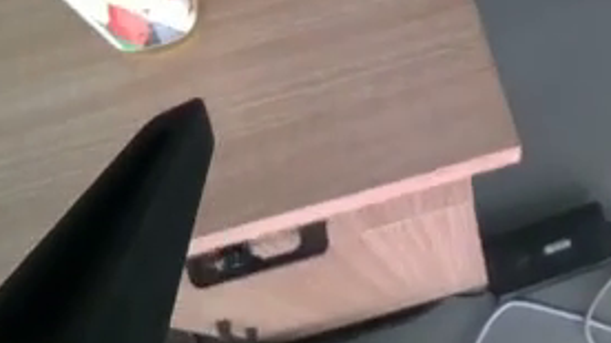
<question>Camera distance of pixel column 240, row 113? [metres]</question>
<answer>Somewhere near 0.482 metres.</answer>
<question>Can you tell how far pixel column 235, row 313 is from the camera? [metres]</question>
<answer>I'd say 0.825 metres.</answer>
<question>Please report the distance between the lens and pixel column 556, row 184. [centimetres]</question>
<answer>That's 112.0 centimetres.</answer>
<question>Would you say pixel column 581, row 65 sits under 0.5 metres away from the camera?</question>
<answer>No.</answer>
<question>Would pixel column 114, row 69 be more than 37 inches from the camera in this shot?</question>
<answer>No.</answer>
